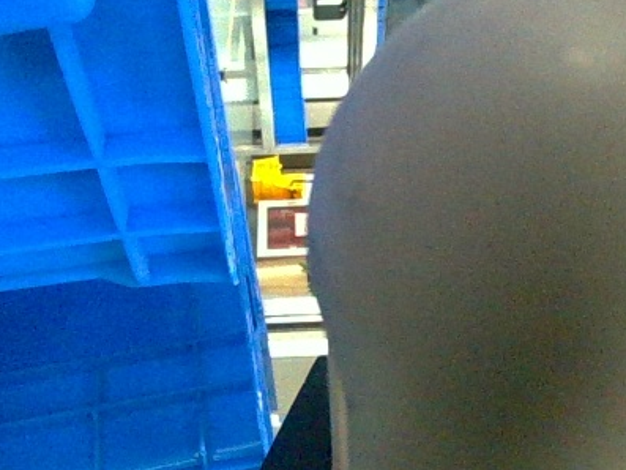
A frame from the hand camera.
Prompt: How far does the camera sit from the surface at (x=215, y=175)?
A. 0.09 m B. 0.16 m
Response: B.

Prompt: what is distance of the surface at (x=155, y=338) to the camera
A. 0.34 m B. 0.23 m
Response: A.

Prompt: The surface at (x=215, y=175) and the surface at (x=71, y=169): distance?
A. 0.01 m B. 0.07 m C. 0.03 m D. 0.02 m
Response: C.

